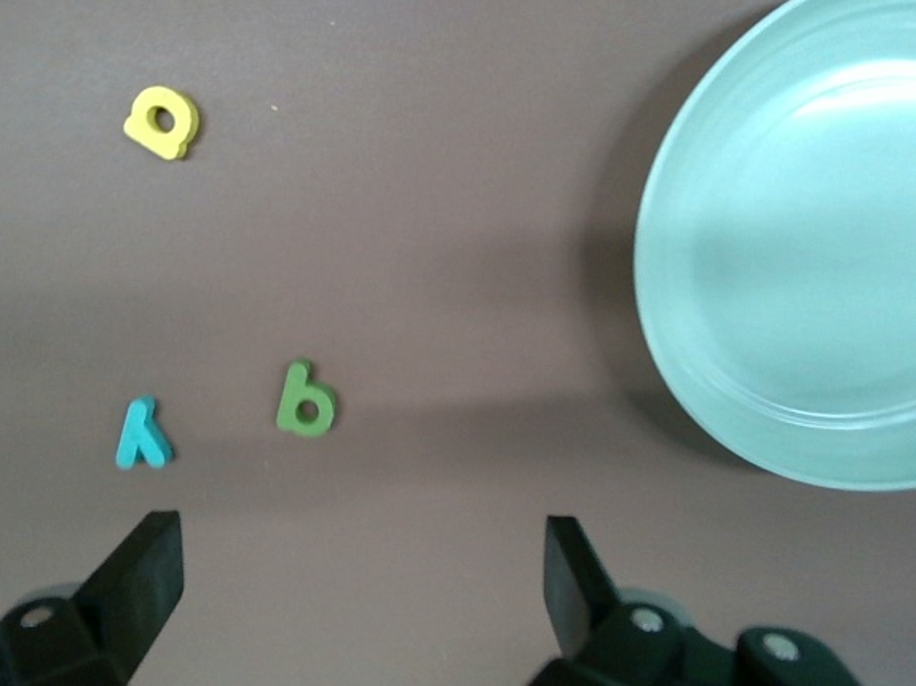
Q: in the gripper frame, how should the end effector translate to align with the blue plate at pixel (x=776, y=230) in inches? A rough figure will do.
right by 6, then up by 3
What's the distance from my viewpoint to the blue plate in inches? A rough figure will do. Digits only.
10
